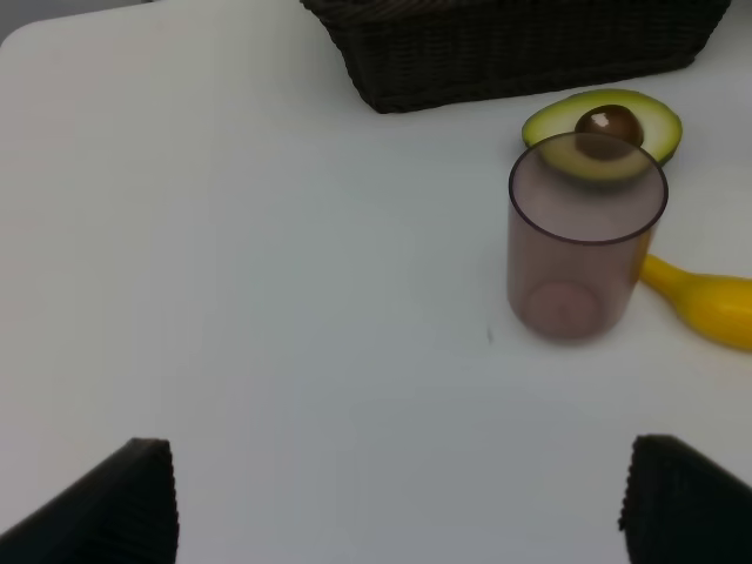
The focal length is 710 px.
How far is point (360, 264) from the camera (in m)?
0.41
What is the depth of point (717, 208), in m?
0.42
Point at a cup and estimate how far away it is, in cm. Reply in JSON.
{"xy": [586, 253], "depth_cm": 30.2}
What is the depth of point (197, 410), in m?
0.36
